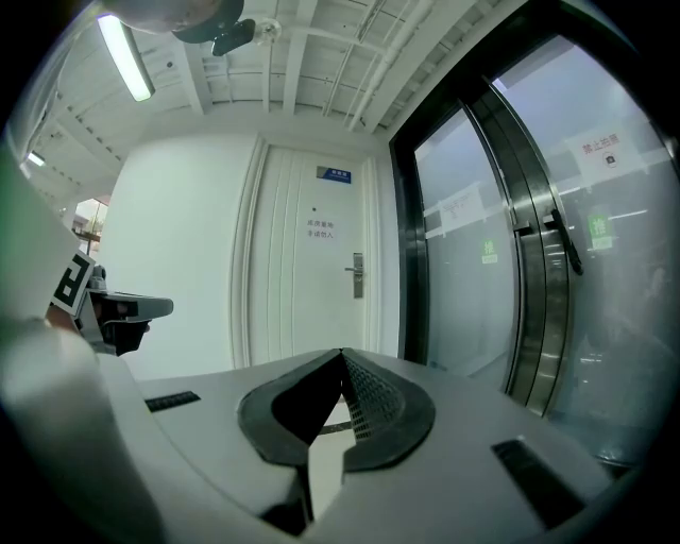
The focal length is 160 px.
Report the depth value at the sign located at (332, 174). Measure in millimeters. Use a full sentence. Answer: The sign located at (332, 174) has a depth from the camera of 1171 mm.
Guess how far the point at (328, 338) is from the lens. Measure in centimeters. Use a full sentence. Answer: The depth of the point at (328, 338) is 106.9 cm.
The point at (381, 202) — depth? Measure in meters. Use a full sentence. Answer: Looking through the camera, the point at (381, 202) is about 1.249 m away.
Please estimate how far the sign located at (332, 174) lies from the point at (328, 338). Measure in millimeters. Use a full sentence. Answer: Measured in 3D, the distance from the sign located at (332, 174) to the point at (328, 338) is 1248 mm.
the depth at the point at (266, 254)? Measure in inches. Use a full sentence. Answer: The point at (266, 254) sits 39.0 in from the camera.
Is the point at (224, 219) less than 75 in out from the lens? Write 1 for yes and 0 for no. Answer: 1
